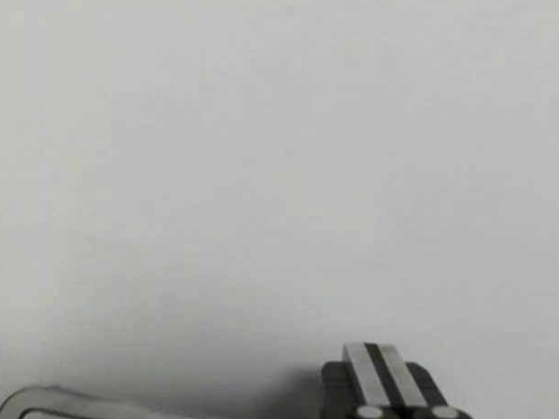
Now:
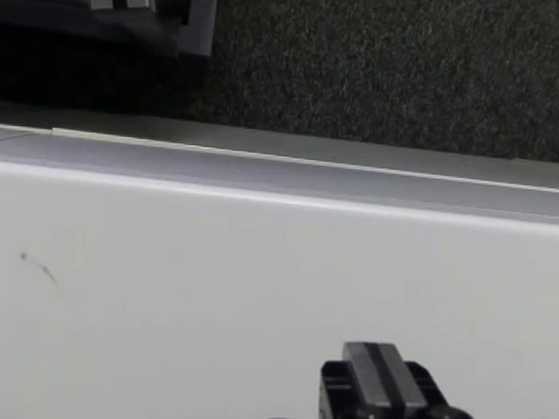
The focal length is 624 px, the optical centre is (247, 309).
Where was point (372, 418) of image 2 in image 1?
on the gripper
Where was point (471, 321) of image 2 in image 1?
out of view
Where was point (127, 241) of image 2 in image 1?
out of view
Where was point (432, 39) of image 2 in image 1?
out of view
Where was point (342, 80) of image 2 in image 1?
out of view
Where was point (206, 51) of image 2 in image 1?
out of view
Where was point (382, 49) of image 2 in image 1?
out of view
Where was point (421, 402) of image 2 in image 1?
on the gripper
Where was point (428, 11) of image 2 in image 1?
out of view
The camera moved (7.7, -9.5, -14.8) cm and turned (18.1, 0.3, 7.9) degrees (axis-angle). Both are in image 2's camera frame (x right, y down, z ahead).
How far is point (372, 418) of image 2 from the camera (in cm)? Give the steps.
Match in image 1: it moves with the camera, so can't triangulate
Estimated depth ≈ 12.3 cm
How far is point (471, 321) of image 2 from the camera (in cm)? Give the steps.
Match in image 1: out of view, so can't triangulate
Estimated depth ≈ 29.9 cm
